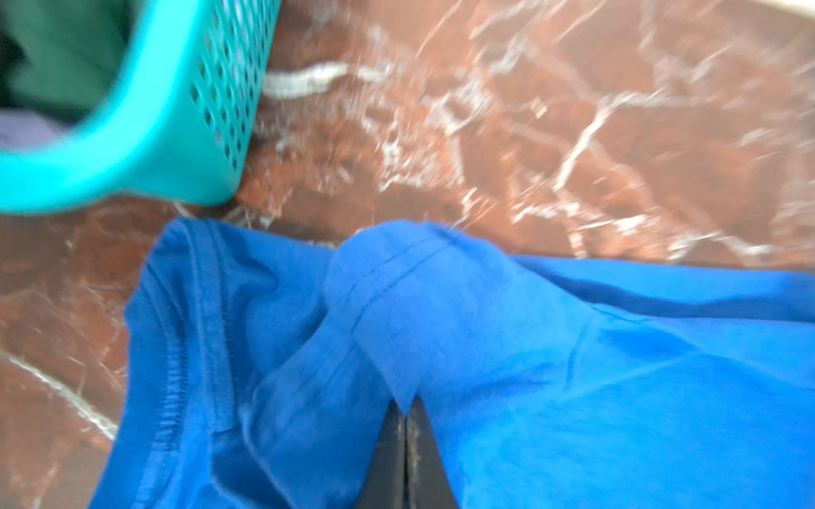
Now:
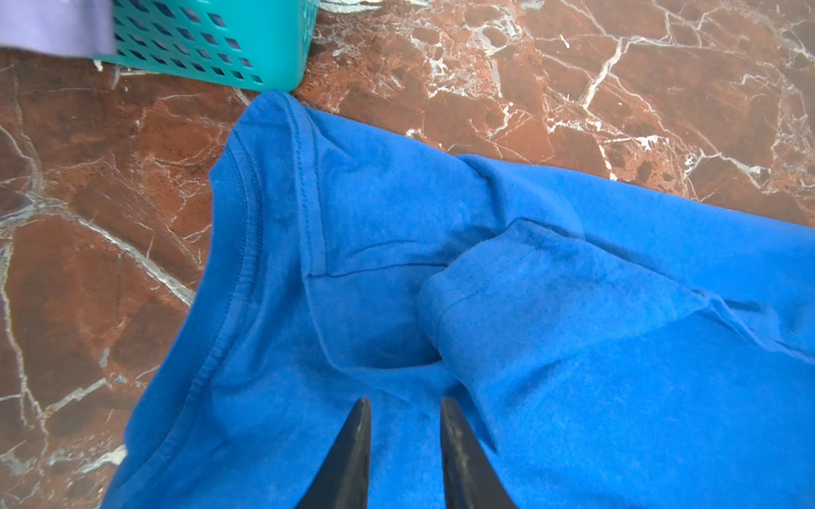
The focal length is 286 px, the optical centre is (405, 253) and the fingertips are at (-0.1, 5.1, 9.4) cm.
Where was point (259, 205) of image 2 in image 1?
[182, 337]
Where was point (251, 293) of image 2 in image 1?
[172, 440]
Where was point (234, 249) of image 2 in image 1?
[154, 391]
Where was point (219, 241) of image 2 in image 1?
[135, 387]
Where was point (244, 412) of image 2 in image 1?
out of view
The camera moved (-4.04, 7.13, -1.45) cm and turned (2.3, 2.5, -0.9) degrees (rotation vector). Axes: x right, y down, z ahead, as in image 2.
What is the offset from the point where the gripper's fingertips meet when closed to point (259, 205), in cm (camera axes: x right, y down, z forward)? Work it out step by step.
Same point in image 1: (182, 337)
Lens distortion: small
Without the rotation = (182, 337) rotated by (-2.3, -2.5, 0.9) degrees = (157, 349)
Shift in y = 349 - 205 = 144 px
Pixels from centre = 349 - 253 = 96 px
Depth = (focal length * move down - pixels from centre * move ahead) / shift = (286 * 7.13 - 96 * (-1.45)) / 144 = (2039.18 - (-139.2)) / 144 = 2178.38 / 144 = 15.1 cm
Right of the camera = (x - centre x) * depth / focal length = (259 - 405) * 15.1 / 286 = -7.7 cm
Down from the camera = (y - centre y) * depth / focal length = (205 - 253) * 15.1 / 286 = -2.5 cm
Offset = (right, down, depth) - fingertips = (-7.7, -2.5, 15.1) - (-0.1, 5.1, 9.4) = (-7.6, -7.6, 5.7) cm
Is that point where the fingertips would close? no
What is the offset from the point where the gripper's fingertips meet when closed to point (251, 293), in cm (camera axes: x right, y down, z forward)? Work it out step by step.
Same point in image 1: (172, 440)
Lens distortion: small
Without the rotation = (172, 440) rotated by (-2.3, -2.5, 0.9) degrees = (140, 461)
Shift in y = 461 - 293 = 168 px
Pixels from centre = 461 - 253 = 208 px
Depth = (focal length * move down - pixels from centre * move ahead) / shift = (286 * 7.13 - 208 * (-1.45)) / 168 = (2039.18 - (-301.6)) / 168 = 2340.78 / 168 = 13.9 cm
Right of the camera = (x - centre x) * depth / focal length = (251 - 405) * 13.9 / 286 = -7.5 cm
Down from the camera = (y - centre y) * depth / focal length = (293 - 253) * 13.9 / 286 = 1.9 cm
Offset = (right, down, depth) - fingertips = (-7.5, 1.9, 13.9) - (-0.1, 5.1, 9.4) = (-7.4, -3.2, 4.5) cm
Is that point where the fingertips would close? no
